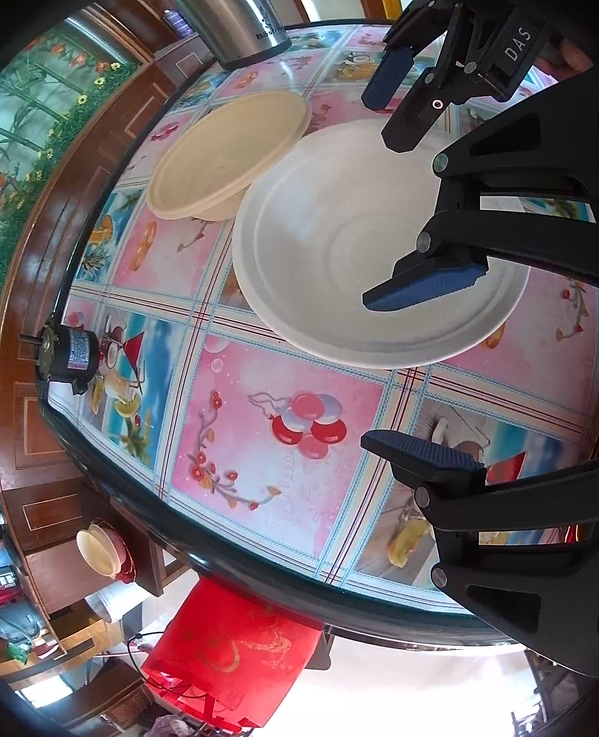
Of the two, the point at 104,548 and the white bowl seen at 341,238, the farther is the point at 104,548.
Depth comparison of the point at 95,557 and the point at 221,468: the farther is the point at 95,557.
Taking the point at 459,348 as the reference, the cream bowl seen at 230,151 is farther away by 10 cm.
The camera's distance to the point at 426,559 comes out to 13 cm.
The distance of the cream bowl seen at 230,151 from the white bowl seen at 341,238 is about 15 cm.
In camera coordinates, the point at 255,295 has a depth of 12 cm.
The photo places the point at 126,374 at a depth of 21 cm.
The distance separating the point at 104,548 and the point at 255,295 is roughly 74 cm.
